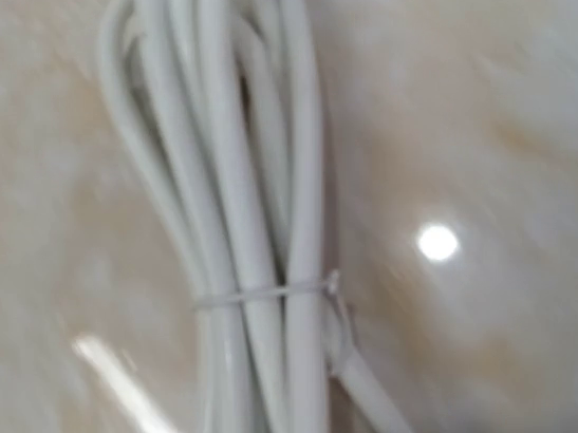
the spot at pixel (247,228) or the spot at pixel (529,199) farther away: the spot at pixel (529,199)
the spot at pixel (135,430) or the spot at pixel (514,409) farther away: the spot at pixel (135,430)
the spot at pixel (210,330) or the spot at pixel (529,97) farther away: the spot at pixel (529,97)
